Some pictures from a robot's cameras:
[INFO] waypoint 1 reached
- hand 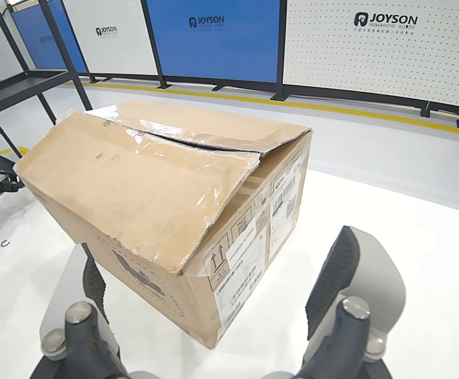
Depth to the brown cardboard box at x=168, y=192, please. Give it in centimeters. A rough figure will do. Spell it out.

twenty-one centimetres

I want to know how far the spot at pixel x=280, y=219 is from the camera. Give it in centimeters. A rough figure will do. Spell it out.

thirty-one centimetres

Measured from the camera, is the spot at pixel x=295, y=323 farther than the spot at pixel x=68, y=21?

no

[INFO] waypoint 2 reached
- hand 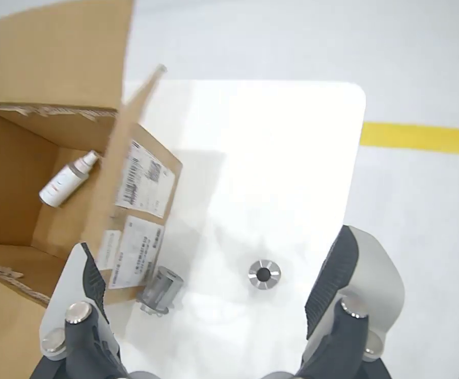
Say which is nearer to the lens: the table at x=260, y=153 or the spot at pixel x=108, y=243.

the spot at pixel x=108, y=243

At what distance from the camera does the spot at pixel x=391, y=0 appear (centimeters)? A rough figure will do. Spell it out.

one hundred fourteen centimetres

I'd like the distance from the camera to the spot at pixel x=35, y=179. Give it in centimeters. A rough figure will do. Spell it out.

forty-eight centimetres

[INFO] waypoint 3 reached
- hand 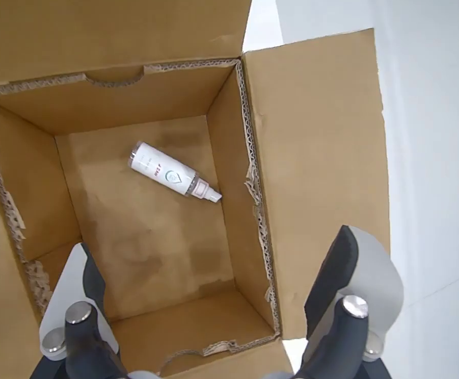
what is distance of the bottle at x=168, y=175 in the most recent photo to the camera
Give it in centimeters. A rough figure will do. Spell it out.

thirty-four centimetres

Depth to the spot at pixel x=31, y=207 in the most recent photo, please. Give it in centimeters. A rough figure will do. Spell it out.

twenty-four centimetres

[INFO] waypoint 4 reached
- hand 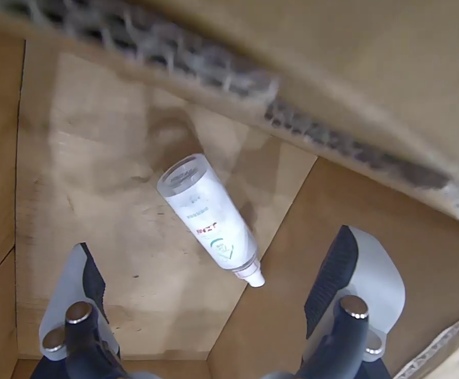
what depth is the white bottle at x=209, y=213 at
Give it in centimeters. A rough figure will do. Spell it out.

seventeen centimetres

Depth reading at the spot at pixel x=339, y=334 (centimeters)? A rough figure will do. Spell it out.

seven centimetres

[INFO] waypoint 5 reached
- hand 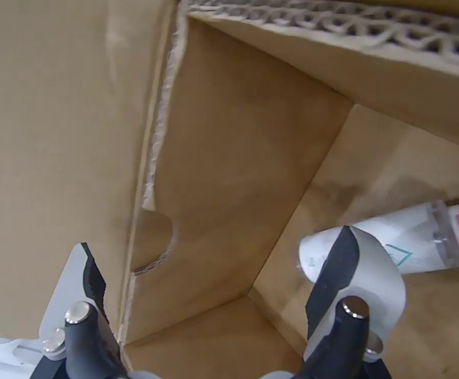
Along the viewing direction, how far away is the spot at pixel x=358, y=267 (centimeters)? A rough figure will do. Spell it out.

eight centimetres

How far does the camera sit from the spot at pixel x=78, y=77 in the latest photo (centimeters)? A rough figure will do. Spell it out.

twelve centimetres

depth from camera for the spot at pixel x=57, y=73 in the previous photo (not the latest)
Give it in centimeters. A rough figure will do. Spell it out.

fifteen centimetres

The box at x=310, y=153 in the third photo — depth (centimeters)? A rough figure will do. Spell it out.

twenty-five centimetres

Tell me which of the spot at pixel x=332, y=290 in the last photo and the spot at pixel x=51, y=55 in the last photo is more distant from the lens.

the spot at pixel x=51, y=55 in the last photo

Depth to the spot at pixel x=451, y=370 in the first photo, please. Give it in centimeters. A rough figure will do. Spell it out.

twenty-three centimetres

